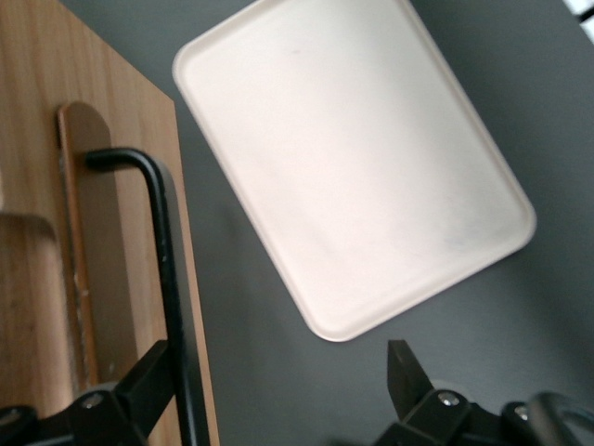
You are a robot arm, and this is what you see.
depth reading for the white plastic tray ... 40.7 centimeters
